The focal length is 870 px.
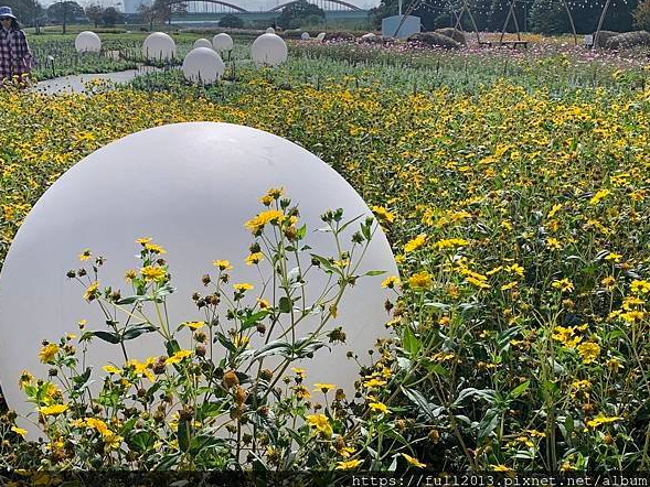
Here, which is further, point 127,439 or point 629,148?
point 629,148

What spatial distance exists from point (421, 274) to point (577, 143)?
3.37 meters

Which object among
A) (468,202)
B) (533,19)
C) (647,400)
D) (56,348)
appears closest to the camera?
(56,348)

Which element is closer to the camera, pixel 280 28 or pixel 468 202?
pixel 468 202

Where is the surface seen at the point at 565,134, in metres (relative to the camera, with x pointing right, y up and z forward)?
(1.61, 0.73, 5.80)

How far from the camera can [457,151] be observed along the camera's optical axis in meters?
5.61

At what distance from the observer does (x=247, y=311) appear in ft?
6.89

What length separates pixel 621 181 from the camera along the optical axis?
398 cm

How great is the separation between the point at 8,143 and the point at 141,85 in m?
10.2

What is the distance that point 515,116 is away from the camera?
6.80 meters

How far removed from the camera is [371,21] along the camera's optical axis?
254ft

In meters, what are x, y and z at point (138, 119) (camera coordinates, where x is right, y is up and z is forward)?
(-1.62, 1.08, 7.54)

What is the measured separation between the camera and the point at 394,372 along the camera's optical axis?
2.64 m

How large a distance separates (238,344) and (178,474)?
334 mm

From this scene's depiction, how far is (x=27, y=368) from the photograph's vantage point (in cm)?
279

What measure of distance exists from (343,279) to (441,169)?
3313 millimetres

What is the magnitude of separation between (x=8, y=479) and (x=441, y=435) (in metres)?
1.28

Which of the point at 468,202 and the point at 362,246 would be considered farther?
the point at 468,202

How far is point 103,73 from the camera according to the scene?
78.8 feet

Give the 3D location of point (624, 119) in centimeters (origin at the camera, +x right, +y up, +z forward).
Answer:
(237, 99, 688)

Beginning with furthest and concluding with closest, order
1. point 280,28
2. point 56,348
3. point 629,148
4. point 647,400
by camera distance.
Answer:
point 280,28
point 629,148
point 647,400
point 56,348

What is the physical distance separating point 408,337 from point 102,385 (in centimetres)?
99

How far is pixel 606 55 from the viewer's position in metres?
17.2
